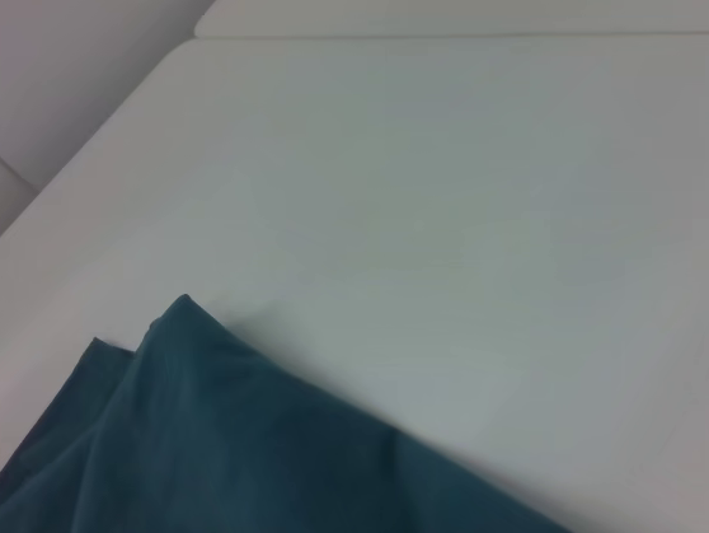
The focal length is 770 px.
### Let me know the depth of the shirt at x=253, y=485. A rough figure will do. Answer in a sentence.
The shirt at x=253, y=485 appears at a camera distance of 34 centimetres.

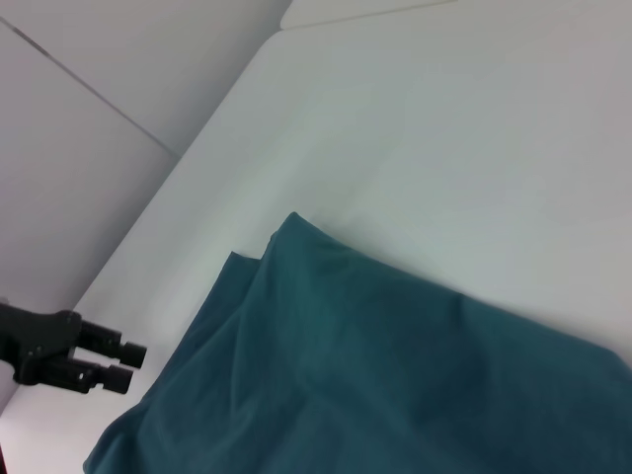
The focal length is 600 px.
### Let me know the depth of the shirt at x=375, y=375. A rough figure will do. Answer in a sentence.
The shirt at x=375, y=375 appears at a camera distance of 33 centimetres.

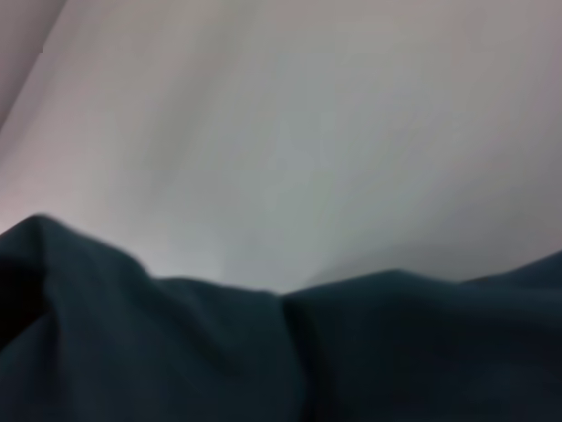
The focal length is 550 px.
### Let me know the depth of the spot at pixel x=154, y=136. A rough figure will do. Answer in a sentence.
The spot at pixel x=154, y=136 appears at a camera distance of 46 centimetres.

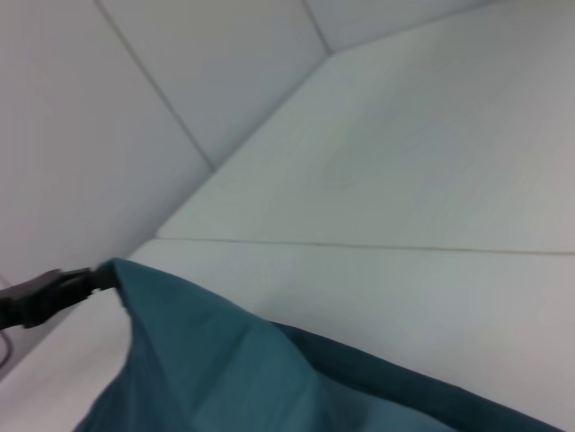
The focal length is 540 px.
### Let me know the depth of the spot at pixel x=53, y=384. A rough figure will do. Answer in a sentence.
The spot at pixel x=53, y=384 appears at a camera distance of 68 centimetres.

